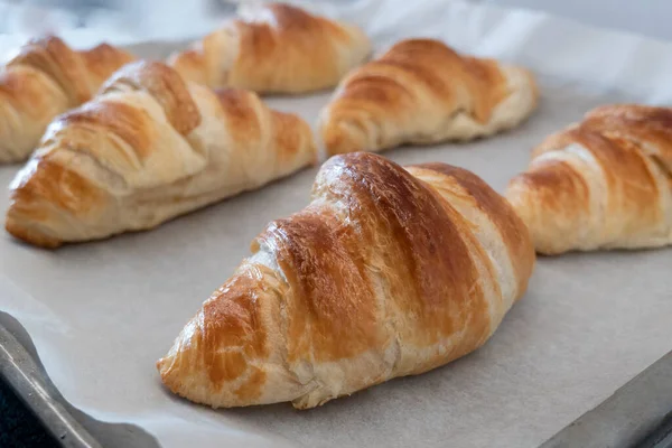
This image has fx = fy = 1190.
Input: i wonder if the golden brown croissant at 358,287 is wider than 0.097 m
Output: No
